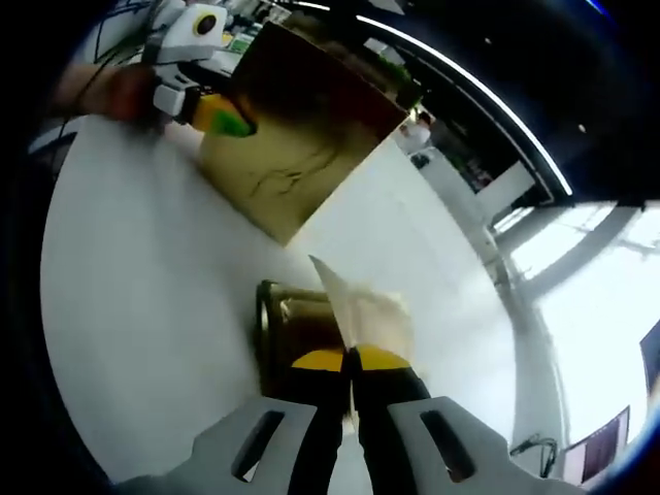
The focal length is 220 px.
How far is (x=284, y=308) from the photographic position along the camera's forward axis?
140mm

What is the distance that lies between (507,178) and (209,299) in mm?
5820

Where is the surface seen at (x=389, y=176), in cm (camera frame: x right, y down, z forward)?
(11.7, -19.8, 58.3)

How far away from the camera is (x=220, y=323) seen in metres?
0.123

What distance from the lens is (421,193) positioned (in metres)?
0.768

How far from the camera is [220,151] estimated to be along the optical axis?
5.95 inches

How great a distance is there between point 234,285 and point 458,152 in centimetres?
556.6

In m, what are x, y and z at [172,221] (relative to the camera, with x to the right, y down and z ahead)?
(-0.137, -0.021, 0.131)

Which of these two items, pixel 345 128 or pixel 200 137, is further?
pixel 200 137

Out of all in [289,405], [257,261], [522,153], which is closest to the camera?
[289,405]

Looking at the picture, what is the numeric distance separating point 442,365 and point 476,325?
25.9 centimetres

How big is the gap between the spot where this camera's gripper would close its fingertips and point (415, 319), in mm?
177

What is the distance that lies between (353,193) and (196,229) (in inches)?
10.52

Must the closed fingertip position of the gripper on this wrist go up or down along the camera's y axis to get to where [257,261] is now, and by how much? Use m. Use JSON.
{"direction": "up", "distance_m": 0.044}

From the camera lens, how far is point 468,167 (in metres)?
4.415

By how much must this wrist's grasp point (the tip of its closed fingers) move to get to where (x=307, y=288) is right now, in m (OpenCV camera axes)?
(-0.047, -0.019, 0.065)

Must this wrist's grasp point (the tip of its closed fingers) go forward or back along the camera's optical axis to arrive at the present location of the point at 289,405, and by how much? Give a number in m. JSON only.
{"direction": "back", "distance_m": 0.070}

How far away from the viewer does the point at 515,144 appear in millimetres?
3414

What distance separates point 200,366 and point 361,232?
0.258m

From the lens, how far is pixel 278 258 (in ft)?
0.621

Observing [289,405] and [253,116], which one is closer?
[289,405]

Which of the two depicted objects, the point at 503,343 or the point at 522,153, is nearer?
the point at 503,343

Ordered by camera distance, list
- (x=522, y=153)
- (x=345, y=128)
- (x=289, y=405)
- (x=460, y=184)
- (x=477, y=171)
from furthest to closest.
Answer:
(x=477, y=171) → (x=522, y=153) → (x=460, y=184) → (x=345, y=128) → (x=289, y=405)

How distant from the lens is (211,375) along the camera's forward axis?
0.323 ft

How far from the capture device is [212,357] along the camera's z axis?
0.348 ft

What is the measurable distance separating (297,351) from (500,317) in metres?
0.922

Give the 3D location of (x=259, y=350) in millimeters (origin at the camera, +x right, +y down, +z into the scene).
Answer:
(-61, 71, 131)
